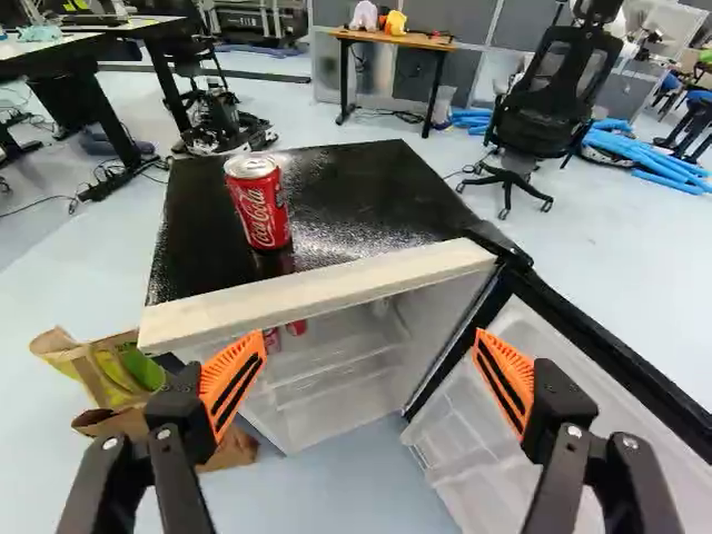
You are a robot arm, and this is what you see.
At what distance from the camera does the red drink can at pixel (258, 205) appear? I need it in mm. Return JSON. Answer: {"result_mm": 299}
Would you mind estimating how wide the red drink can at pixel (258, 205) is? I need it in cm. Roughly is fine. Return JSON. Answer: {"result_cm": 6}
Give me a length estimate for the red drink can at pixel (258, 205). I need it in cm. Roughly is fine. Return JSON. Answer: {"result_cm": 11}
